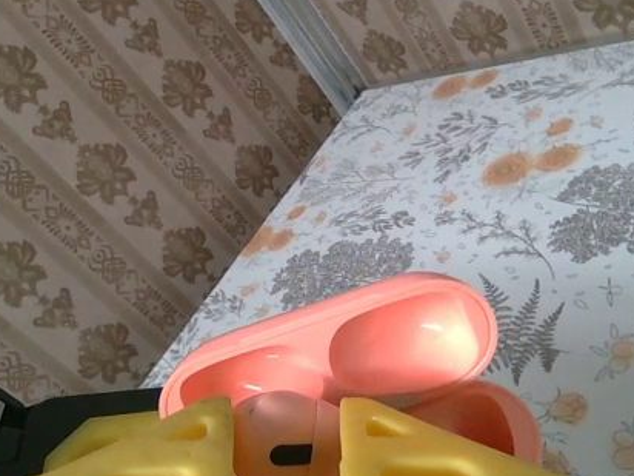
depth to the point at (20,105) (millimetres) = 576
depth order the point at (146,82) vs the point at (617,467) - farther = point at (146,82)
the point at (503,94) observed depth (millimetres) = 580
